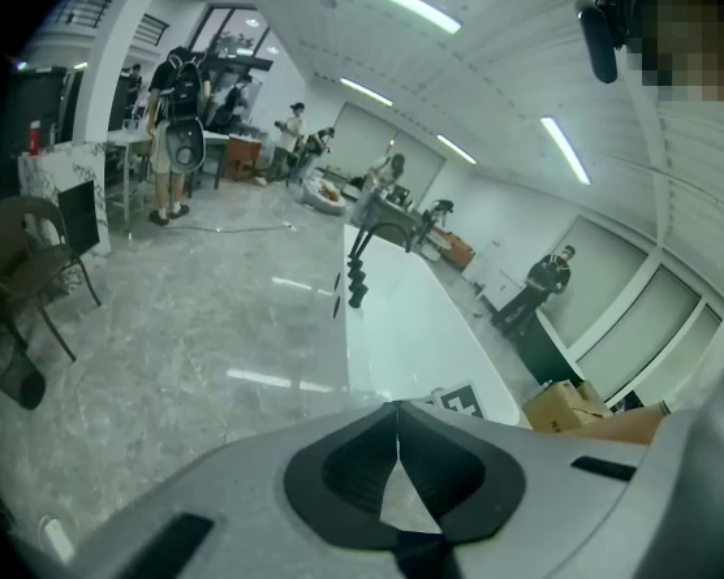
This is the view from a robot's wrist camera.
For this photo, is pixel (x=310, y=406) or pixel (x=512, y=363) closer to the camera?
Pixel (x=310, y=406)

Could you work out the distance between pixel (x=367, y=385) and pixel (x=507, y=333)?
3.3 m

What's the distance to pixel (x=535, y=349) from the camera position?
2.0 m

Which is nearer to the camera, would you say: pixel (x=367, y=385) or pixel (x=507, y=333)?
Pixel (x=367, y=385)

I'd like the distance from the camera to pixel (x=292, y=336).
1.2 m

Camera-to-pixel (x=275, y=186) range?
3.6 m

